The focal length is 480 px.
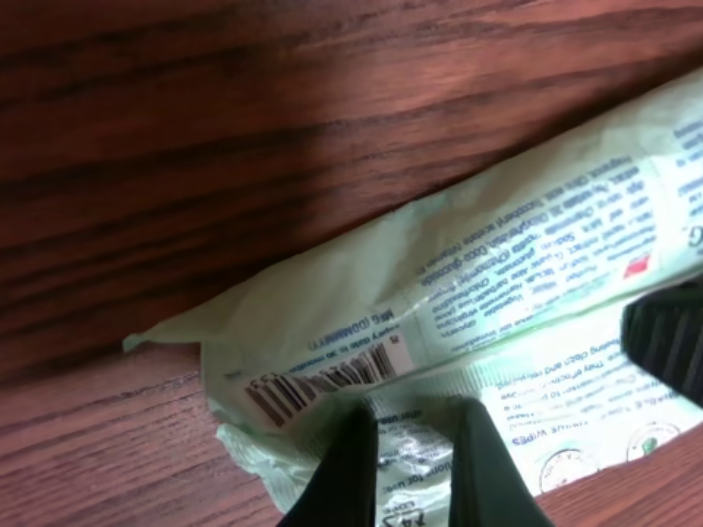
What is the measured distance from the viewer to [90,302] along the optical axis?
0.081 m

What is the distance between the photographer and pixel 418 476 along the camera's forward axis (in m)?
0.094

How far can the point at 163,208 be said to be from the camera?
3.07 inches

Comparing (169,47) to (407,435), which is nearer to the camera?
(169,47)

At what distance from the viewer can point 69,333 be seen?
82 mm

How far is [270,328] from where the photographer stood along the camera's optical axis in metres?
0.077

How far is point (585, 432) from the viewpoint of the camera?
0.325ft

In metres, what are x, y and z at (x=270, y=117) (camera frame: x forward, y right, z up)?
(0.076, -0.013, 0.023)

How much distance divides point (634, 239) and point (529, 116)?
0.030 meters

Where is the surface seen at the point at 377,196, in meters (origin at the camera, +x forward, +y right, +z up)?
(0.087, 0.005, 0.012)

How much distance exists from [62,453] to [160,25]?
76 mm

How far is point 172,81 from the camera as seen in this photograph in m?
0.071

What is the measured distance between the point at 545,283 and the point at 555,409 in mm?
32

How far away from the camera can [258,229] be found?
83mm

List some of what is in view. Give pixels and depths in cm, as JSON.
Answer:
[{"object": "packet", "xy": [539, 278], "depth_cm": 7.9}]

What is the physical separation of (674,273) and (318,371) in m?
0.069
